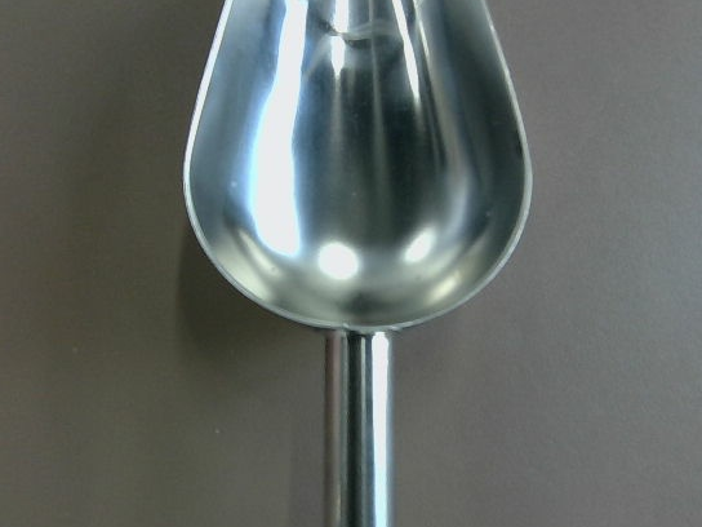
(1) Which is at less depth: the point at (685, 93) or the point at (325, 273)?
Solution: The point at (325, 273).
